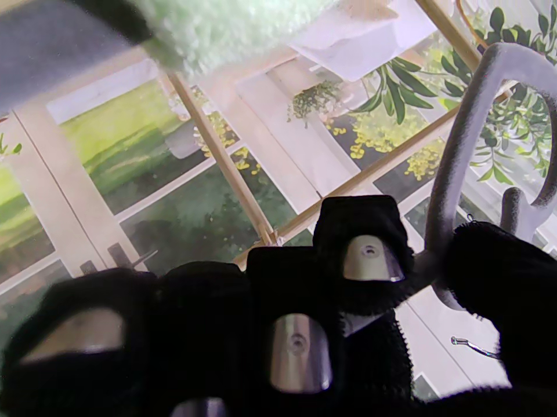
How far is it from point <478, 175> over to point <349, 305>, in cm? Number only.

54.8

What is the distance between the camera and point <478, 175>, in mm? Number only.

521

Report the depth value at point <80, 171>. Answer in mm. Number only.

463

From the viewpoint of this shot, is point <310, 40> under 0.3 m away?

Nope.

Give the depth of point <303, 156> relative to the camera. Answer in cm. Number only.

48.8

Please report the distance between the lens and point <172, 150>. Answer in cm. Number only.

47.8

